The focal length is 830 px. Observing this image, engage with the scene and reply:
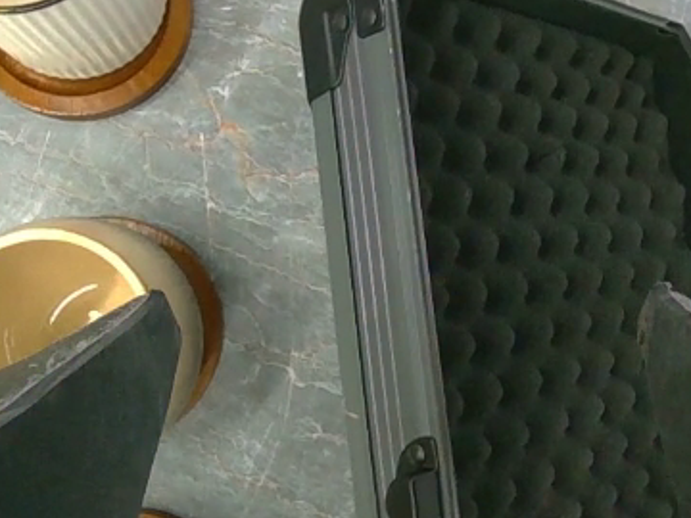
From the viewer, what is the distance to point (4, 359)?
13.92 inches

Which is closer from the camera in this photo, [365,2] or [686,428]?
[686,428]

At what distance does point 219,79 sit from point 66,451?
0.335 meters

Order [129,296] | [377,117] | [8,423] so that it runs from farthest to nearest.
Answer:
1. [129,296]
2. [377,117]
3. [8,423]

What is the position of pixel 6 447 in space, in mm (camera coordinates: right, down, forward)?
(-35, 20, 91)

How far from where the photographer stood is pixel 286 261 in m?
0.413

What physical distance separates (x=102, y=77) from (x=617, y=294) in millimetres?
259

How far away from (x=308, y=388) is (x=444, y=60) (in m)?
0.189

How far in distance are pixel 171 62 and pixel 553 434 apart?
25.2 cm

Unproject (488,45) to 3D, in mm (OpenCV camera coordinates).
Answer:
(53, -78, 296)

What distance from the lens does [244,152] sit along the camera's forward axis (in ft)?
1.369

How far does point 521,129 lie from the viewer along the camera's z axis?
30.9 cm

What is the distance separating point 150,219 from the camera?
0.413 meters

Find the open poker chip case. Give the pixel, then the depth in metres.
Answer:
(528, 236), 0.299 metres

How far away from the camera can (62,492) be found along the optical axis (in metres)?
0.105

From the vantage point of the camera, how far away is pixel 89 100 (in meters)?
0.407

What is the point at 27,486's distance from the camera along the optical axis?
9.6 centimetres

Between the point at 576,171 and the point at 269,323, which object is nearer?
the point at 576,171
